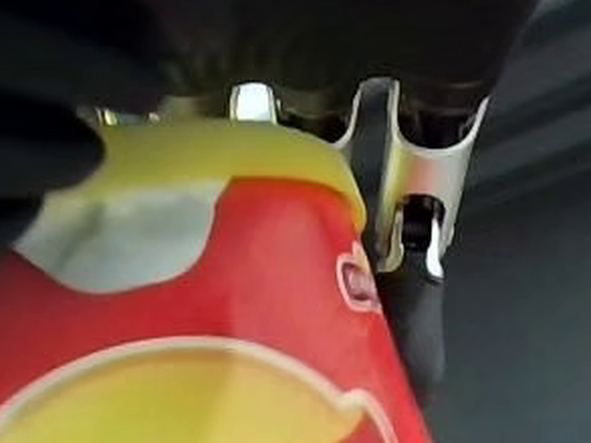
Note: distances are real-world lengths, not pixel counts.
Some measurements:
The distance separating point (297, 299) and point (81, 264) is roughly 0.026 metres.
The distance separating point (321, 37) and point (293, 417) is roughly 0.045 metres.
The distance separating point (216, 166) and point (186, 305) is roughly 0.019 metres.
